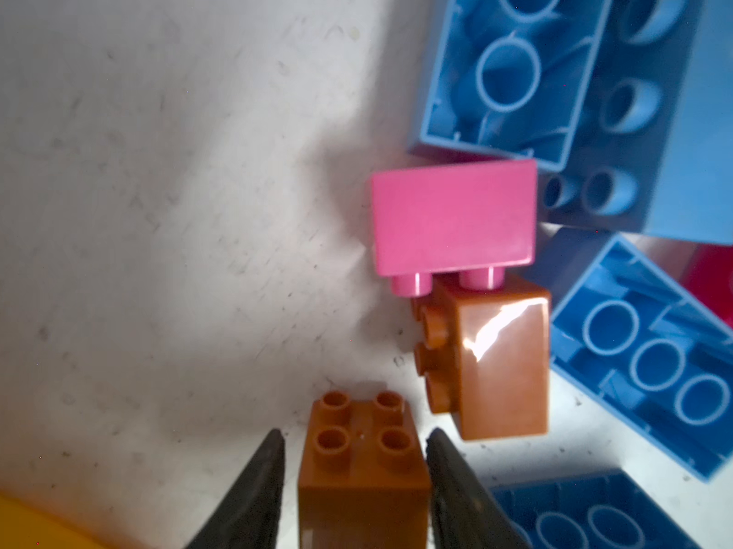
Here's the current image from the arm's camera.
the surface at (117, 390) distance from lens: 9.8 cm
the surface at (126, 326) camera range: 9.4 cm
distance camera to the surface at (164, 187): 8.6 cm
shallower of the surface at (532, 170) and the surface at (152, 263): The surface at (532, 170)
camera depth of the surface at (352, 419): 9.3 cm
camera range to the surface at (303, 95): 8.3 cm
